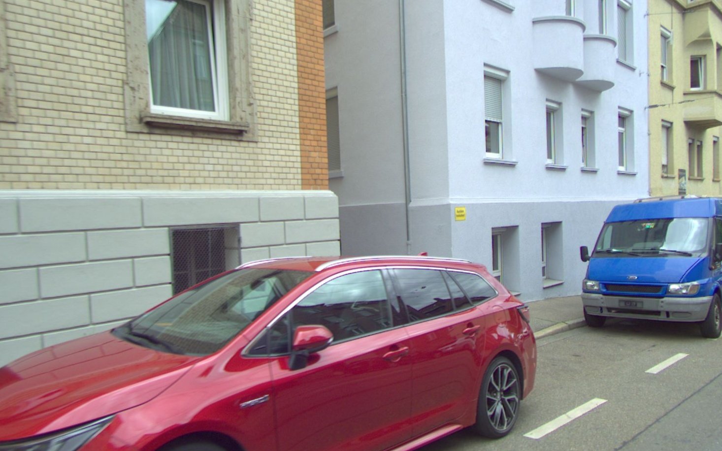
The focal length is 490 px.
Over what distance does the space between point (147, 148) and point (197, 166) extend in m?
0.61

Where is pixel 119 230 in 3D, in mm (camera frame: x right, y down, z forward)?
(-2576, 48, 5036)

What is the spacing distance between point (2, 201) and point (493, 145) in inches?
377

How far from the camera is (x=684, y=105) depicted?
19.9m

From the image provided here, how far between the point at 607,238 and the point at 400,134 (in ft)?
15.5

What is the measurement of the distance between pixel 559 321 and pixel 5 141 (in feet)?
28.3

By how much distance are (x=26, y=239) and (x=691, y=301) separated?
897 cm

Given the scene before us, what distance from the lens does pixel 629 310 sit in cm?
904

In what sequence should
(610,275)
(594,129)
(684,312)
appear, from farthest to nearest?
(594,129) → (610,275) → (684,312)

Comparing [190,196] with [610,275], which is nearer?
[190,196]

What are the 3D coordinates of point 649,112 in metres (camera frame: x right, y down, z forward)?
(9.50, -3.62, 17.08)

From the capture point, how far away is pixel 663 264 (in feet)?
27.2

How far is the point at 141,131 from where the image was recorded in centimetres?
527

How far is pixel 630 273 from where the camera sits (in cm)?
852

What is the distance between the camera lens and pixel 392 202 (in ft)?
33.9

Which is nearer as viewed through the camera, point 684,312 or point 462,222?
point 684,312

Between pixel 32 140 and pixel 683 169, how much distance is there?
71.5 feet

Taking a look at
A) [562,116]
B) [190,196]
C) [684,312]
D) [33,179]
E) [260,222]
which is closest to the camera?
[33,179]

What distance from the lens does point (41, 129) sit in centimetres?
460

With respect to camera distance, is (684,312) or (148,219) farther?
(684,312)

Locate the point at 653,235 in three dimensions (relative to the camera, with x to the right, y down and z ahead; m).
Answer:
(5.73, 0.18, 10.09)

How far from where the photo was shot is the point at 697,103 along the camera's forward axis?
20247 mm

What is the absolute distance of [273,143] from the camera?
21.4 ft
